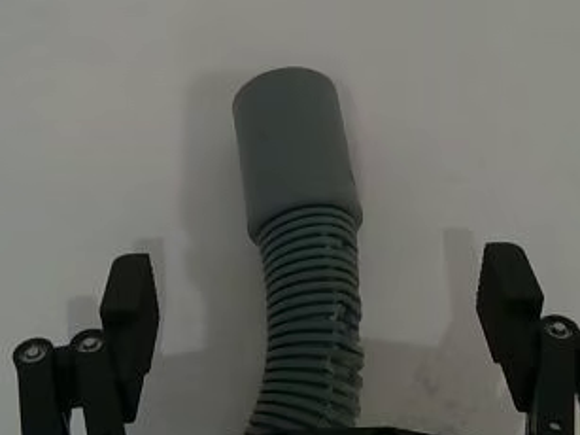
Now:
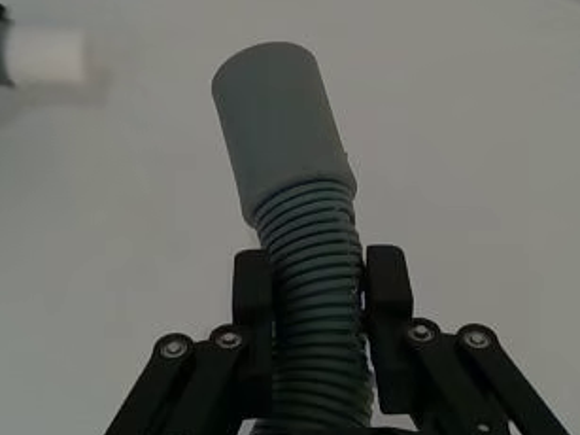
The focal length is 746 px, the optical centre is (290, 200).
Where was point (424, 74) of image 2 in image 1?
out of view
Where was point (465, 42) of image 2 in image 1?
out of view
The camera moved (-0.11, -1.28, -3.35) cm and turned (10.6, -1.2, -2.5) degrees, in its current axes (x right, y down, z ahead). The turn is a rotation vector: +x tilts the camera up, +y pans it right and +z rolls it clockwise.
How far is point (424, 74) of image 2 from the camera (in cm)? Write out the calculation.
In image 1: out of view, so can't triangulate
Depth ≈ 29.7 cm
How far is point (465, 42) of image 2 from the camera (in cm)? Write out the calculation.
In image 1: out of view, so can't triangulate
Depth ≈ 30.8 cm
